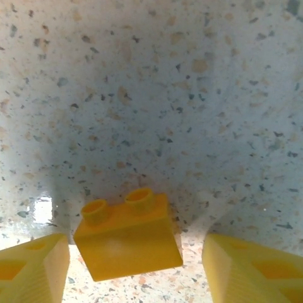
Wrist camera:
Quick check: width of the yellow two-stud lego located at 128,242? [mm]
32
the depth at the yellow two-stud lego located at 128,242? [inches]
3.1
